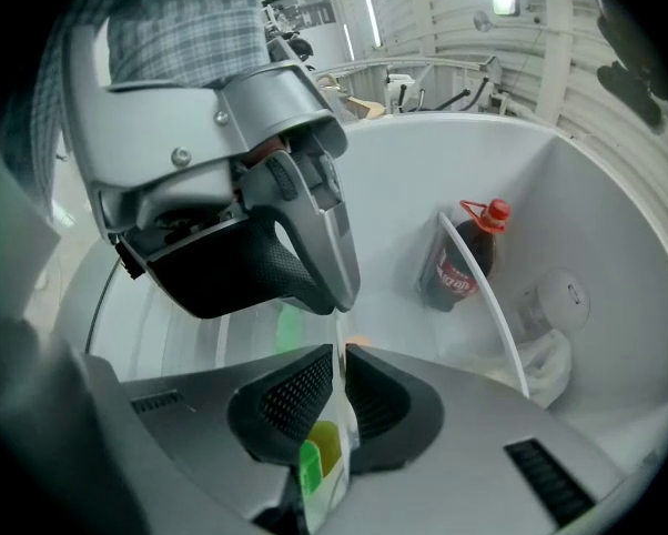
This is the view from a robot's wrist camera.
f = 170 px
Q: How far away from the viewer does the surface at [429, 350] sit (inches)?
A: 14.3 inches.
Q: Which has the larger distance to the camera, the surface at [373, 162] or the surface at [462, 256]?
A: The surface at [462, 256].
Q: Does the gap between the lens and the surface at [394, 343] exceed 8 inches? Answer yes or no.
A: Yes.
